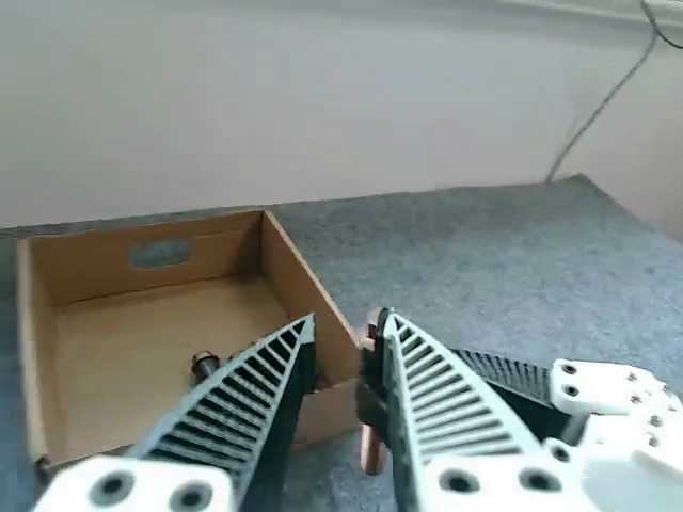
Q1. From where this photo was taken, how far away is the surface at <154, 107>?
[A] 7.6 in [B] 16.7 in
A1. [B]

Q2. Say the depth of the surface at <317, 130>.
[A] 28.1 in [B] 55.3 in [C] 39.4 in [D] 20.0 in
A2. [D]

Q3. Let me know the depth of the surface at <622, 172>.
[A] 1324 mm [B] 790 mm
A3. [B]

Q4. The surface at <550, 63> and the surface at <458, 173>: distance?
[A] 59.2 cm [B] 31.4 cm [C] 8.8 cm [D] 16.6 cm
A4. [D]

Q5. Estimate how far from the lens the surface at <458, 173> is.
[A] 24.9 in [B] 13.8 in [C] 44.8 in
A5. [A]

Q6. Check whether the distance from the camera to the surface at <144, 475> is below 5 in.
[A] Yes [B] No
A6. [A]

